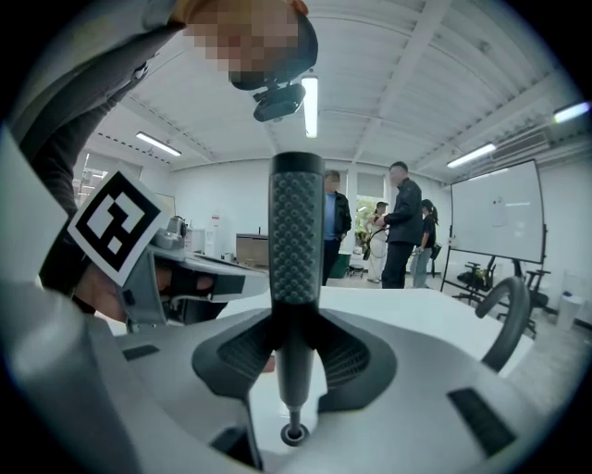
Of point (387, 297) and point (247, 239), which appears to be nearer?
point (387, 297)

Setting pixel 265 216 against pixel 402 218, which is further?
pixel 265 216

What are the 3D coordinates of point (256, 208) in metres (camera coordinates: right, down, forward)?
(-1.002, -0.716, 3.300)

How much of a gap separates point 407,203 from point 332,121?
1989 mm

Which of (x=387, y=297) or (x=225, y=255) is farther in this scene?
(x=225, y=255)

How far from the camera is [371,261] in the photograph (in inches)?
96.51

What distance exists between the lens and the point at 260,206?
329.1cm

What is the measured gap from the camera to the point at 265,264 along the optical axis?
2.826 m

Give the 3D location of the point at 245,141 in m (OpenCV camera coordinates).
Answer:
(-1.160, -2.160, 2.641)

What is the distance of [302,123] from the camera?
2.122 metres

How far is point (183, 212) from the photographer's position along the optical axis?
134.12 inches

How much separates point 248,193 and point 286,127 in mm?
1753

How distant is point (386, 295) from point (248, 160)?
3.866 meters

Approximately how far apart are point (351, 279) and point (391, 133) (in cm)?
295.4

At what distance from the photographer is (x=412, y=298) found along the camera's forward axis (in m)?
0.643

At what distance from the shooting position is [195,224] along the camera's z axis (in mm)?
3414

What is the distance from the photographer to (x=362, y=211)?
129.85 inches
